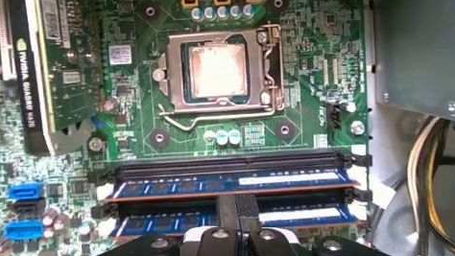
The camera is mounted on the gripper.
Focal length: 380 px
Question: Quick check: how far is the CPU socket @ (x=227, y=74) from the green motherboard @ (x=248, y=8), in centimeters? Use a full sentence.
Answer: The distance from the CPU socket @ (x=227, y=74) to the green motherboard @ (x=248, y=8) is 4.0 cm.

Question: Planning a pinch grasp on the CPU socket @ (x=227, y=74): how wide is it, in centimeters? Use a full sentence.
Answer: The width of the CPU socket @ (x=227, y=74) is 5.1 cm.

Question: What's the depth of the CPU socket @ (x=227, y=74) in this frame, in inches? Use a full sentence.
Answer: The CPU socket @ (x=227, y=74) is at a depth of 8.7 in.

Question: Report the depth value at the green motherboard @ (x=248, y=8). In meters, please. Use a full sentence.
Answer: The camera is separated from the green motherboard @ (x=248, y=8) by 0.216 m.

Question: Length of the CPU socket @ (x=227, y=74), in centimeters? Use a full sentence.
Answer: The longest visible dimension of the CPU socket @ (x=227, y=74) is 7.3 cm.

